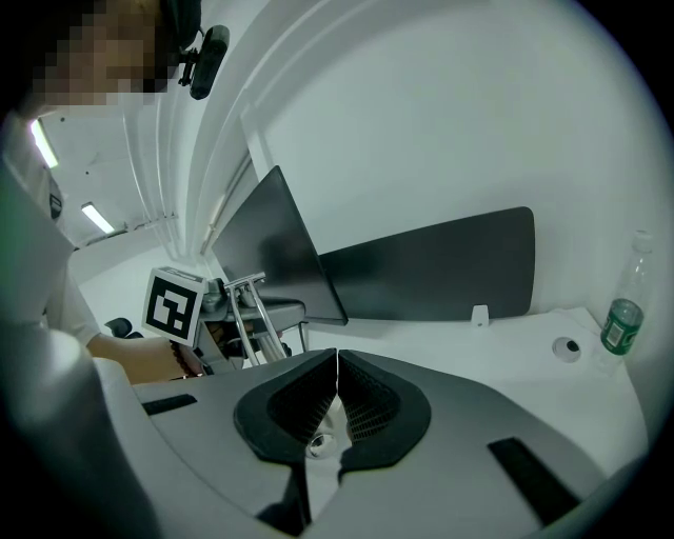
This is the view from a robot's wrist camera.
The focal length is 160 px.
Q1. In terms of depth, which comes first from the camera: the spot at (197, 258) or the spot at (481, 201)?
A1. the spot at (481, 201)

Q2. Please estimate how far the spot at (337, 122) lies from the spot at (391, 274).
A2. 17.3 inches

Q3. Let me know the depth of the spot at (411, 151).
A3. 11.6 inches

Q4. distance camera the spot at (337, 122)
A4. 13.8 inches

